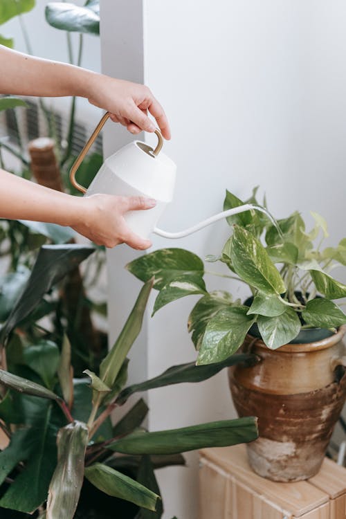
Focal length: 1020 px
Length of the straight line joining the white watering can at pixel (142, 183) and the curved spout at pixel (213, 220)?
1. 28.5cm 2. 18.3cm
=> 2
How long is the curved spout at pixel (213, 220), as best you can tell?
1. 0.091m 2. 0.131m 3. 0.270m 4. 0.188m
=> 4
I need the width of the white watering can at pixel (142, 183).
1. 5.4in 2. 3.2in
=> 1
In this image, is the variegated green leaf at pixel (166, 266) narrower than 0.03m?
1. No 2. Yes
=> 1
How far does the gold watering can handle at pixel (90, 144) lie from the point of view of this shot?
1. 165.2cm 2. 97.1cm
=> 1
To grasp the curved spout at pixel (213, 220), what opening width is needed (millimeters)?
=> 12mm
